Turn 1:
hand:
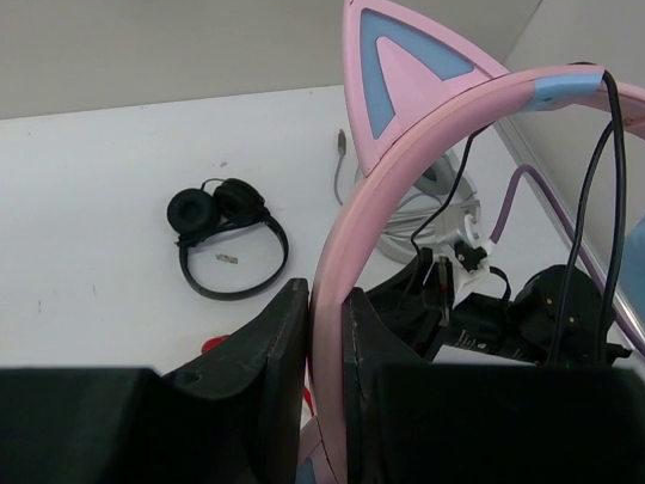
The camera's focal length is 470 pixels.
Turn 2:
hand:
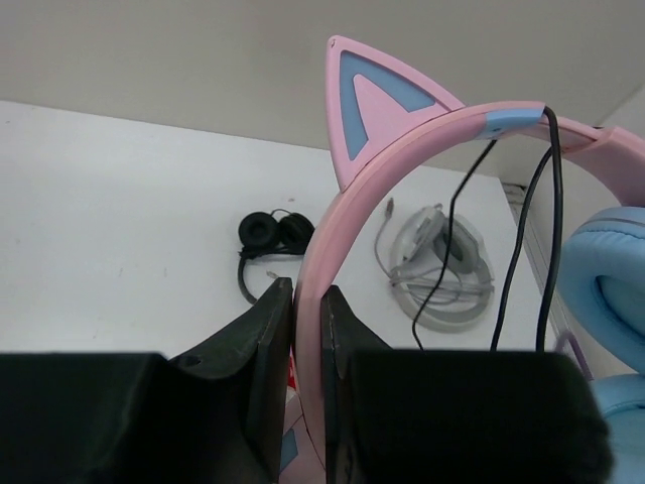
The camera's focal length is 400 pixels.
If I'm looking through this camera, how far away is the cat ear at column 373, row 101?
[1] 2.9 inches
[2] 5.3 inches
2
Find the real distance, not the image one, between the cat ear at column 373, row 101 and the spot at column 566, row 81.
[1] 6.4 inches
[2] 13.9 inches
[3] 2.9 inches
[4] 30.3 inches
4
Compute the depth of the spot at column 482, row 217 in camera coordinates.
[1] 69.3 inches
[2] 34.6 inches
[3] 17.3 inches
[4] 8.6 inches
2
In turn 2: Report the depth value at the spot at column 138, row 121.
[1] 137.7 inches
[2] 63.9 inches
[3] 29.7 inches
3
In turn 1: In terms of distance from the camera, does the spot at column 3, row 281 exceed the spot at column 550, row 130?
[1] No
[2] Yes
1
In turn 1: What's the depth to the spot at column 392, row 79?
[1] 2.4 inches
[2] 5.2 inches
2
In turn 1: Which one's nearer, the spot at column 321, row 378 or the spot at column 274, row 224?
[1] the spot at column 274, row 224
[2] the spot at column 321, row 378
2
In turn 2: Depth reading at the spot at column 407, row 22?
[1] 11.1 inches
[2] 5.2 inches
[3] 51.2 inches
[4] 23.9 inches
4
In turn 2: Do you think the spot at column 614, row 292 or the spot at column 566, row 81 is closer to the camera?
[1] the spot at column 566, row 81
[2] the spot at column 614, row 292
2
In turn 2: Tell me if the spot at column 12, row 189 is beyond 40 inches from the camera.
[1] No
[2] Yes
1
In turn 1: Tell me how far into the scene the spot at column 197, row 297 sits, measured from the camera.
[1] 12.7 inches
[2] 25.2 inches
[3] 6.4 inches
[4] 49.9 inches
2
